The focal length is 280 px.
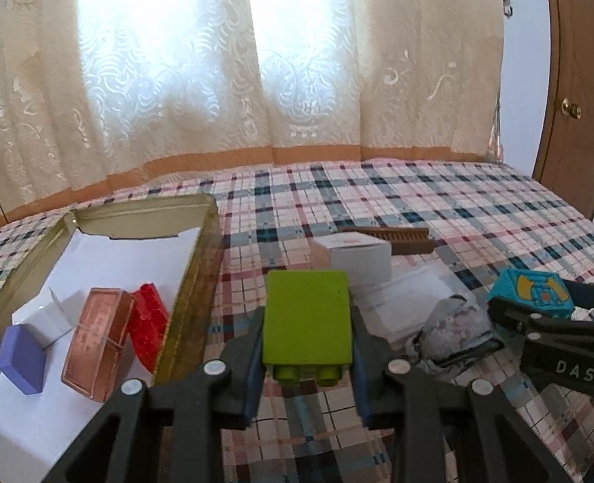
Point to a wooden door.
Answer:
[580,68]

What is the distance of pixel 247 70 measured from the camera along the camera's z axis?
0.335 meters

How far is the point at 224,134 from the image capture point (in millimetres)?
394

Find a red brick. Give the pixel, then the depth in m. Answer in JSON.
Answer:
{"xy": [150, 323], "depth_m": 0.159}

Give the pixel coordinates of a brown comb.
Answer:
(392, 237)

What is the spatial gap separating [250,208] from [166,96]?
0.771 ft

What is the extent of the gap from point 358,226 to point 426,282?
11.7cm

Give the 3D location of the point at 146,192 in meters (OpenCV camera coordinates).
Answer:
(-0.234, -0.077, 0.387)

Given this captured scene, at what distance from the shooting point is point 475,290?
20.4 cm

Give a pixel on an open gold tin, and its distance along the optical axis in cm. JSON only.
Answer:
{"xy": [191, 278], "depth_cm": 16.3}

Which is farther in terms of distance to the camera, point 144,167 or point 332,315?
point 144,167

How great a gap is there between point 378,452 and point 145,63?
0.513 m

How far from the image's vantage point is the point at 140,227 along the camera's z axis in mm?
266

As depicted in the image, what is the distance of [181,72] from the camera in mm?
333

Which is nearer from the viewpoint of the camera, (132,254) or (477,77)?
(132,254)

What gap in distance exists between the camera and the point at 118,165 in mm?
375

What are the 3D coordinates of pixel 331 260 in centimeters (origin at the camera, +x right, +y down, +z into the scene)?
(2.0, 1.1, 16.4)

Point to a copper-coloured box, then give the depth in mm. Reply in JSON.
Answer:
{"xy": [98, 349], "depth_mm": 128}

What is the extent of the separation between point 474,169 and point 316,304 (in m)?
0.514

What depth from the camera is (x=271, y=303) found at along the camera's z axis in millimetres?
101

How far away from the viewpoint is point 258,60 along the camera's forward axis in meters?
0.336

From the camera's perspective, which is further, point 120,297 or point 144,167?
point 144,167

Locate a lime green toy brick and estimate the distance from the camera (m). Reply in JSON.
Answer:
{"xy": [307, 320], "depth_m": 0.096}
